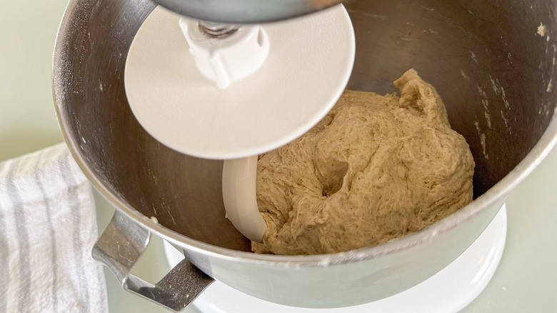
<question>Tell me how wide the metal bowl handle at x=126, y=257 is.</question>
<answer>Approximately 1.1 inches.</answer>
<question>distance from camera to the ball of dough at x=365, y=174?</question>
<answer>Approximately 14.8 inches.</answer>
